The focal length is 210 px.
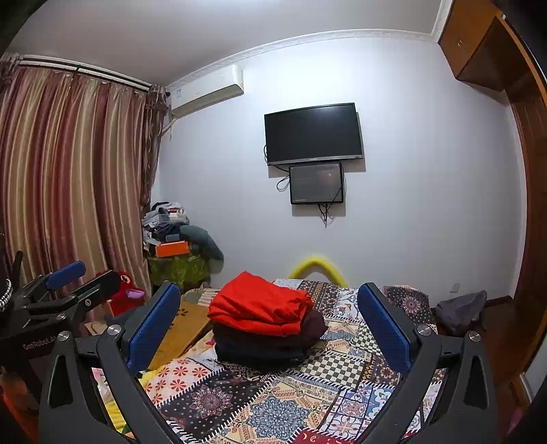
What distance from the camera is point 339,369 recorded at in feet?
1.368

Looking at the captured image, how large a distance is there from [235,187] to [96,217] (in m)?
1.319

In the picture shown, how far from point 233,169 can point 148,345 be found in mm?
1798

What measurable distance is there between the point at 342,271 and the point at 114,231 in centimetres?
201.6

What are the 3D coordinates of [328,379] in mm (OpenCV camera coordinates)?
(146, 362, 389)

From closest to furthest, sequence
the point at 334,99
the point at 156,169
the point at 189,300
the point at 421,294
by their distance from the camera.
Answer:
the point at 421,294 → the point at 189,300 → the point at 334,99 → the point at 156,169

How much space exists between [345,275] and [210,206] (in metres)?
1.314

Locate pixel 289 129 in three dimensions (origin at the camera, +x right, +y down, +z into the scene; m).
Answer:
(0.170, -0.741, 1.484)

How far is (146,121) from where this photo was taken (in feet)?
5.957

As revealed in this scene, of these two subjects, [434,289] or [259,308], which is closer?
[259,308]

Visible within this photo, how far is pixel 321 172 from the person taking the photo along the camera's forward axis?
56.23 inches

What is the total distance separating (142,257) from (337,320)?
178.7cm

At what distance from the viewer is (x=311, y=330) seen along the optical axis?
44.9 cm

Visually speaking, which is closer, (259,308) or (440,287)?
(259,308)

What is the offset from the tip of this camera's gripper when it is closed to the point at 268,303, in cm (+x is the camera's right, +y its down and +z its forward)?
(0.3, 12.7, 30.4)

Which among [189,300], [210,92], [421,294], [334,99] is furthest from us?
[210,92]

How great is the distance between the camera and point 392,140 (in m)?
1.265

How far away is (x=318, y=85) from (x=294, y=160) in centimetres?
70.1

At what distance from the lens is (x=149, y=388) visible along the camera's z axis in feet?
1.134

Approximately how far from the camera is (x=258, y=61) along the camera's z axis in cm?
154.3

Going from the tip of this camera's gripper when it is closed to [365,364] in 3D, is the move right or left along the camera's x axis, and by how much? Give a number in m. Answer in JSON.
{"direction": "right", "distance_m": 0.256}

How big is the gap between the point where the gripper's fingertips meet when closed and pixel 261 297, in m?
0.353

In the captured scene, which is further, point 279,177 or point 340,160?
point 279,177

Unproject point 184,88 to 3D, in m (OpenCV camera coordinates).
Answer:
(-0.863, -1.442, 1.727)

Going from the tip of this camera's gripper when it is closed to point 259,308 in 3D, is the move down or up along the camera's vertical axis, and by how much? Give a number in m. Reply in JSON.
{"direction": "down", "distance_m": 0.137}

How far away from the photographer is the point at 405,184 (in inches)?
50.11

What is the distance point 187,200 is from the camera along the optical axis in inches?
79.00
